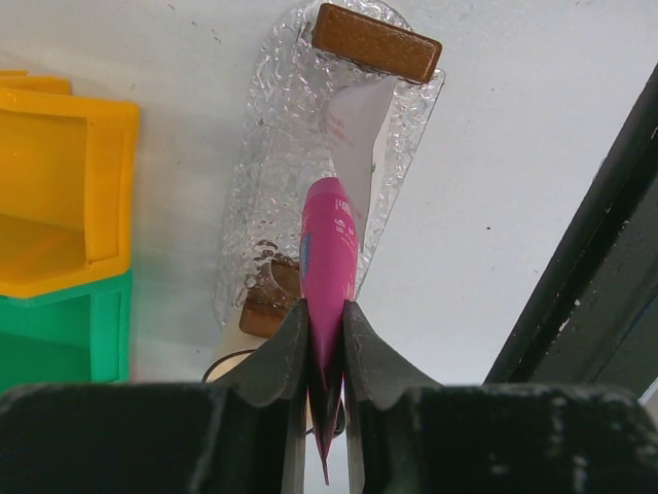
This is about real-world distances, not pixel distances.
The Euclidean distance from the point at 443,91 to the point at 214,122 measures 15.6 centimeters.
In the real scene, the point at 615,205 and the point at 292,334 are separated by 31.8 centimeters, point to point.
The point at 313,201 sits 19.2 centimeters from the camera.
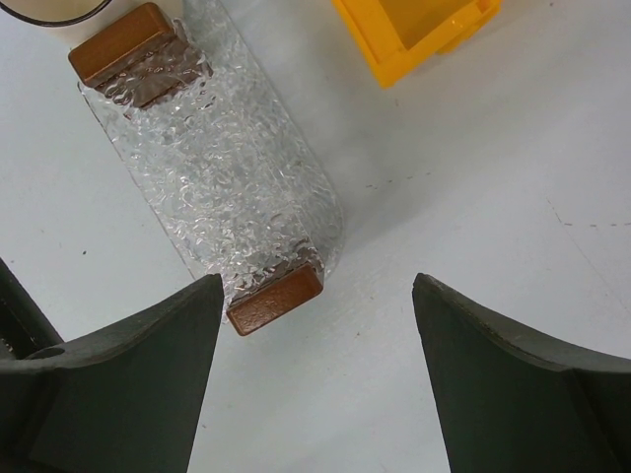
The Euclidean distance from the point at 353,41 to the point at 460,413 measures 26.9 centimeters.
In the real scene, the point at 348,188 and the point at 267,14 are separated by 14.4 centimeters, point to point.
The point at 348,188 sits 30.1 centimeters from the camera.
